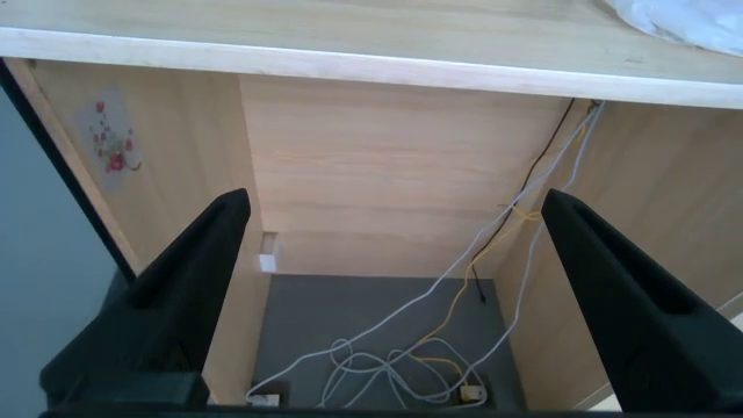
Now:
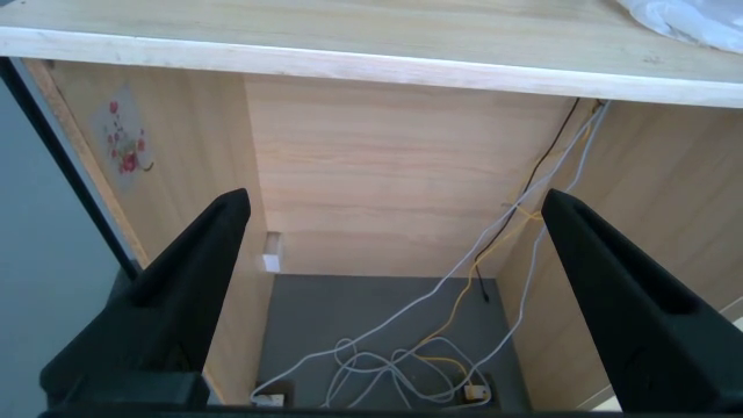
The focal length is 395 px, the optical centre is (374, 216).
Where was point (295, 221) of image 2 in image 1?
[291, 221]
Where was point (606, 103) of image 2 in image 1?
[601, 104]
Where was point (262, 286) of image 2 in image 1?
[259, 286]
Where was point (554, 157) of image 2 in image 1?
[549, 157]
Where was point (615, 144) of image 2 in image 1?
[610, 144]
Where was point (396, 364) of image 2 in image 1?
[392, 364]
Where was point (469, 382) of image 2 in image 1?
[465, 383]
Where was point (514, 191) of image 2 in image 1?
[510, 191]
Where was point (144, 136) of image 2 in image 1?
[132, 136]
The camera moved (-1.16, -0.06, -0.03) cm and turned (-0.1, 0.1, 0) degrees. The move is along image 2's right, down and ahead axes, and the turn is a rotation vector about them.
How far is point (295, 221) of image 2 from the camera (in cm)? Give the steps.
Match in image 1: (291, 221)
Lens distortion: small
Without the rotation = (291, 221) rotated by (0.1, -0.1, 0) degrees = (290, 220)
Parallax in x = 290 - 295 = -5 px, too small to triangulate
Depth by eye: about 106.2 cm
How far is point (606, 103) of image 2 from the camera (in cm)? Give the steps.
Match in image 1: (601, 104)
Lens distortion: small
Without the rotation = (601, 104) rotated by (0.1, -0.1, 0) degrees = (600, 103)
Parallax in x = 600 - 606 = -6 px, too small to triangulate
Depth by eye: about 79.8 cm
